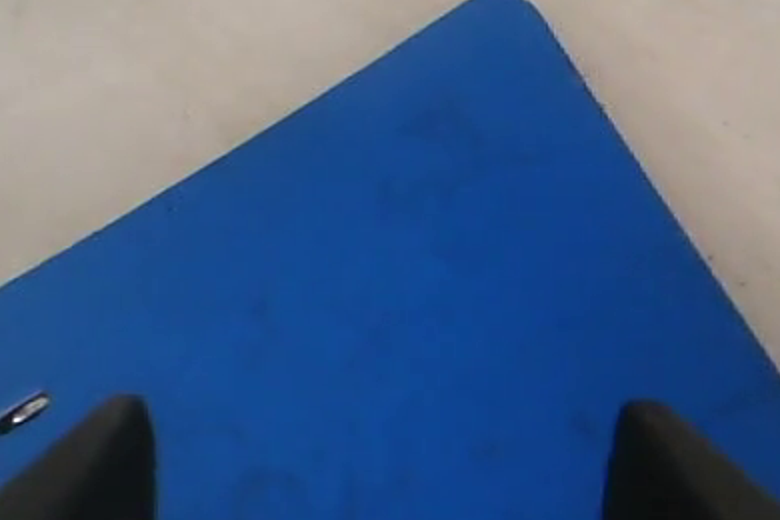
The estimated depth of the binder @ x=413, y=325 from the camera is 7.4 inches.
